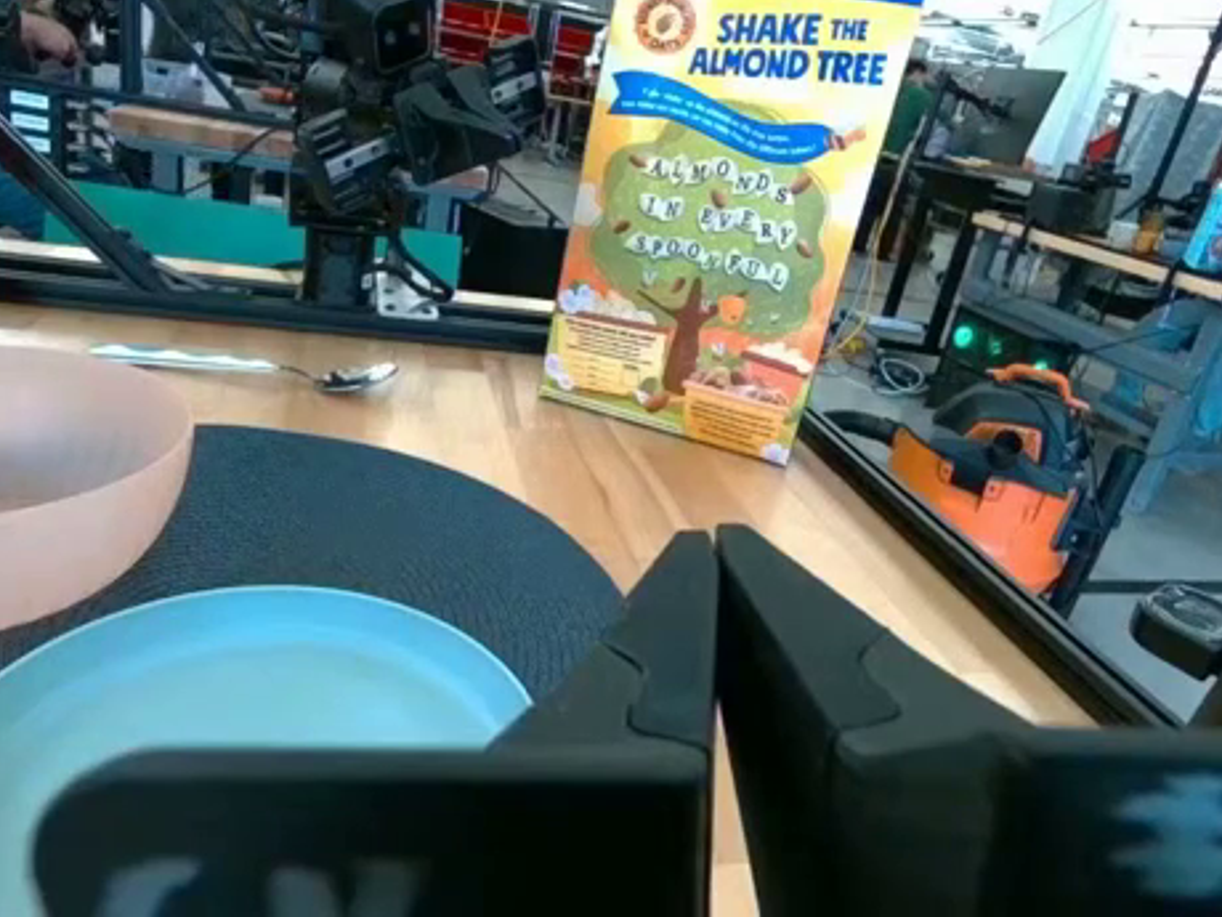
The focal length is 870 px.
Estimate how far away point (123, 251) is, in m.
0.669
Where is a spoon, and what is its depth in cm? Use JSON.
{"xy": [349, 381], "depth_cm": 60.4}
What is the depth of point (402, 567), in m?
0.413
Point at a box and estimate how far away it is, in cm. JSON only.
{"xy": [755, 49], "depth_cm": 55.7}
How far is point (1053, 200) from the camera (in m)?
3.513
